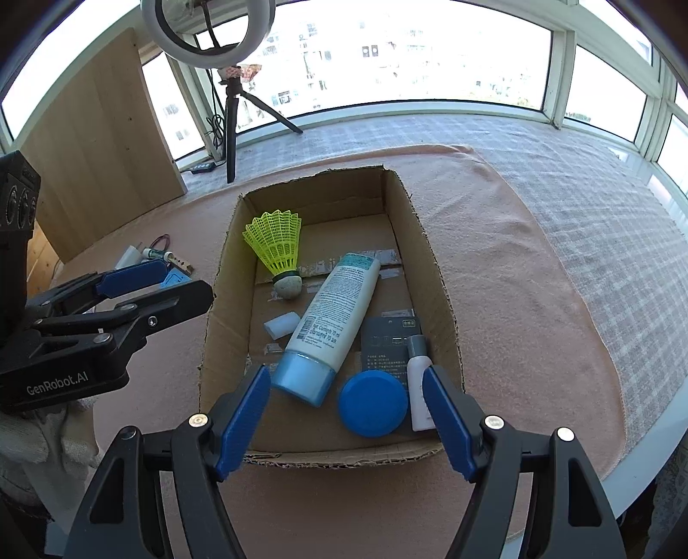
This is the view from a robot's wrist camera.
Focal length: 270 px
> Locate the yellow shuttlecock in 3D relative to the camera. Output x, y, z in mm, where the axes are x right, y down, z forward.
[-70, -59, 239]
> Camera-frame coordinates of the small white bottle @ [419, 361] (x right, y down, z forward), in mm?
[55, 47, 187]
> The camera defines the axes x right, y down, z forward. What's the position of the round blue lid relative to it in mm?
[20, 72, 177]
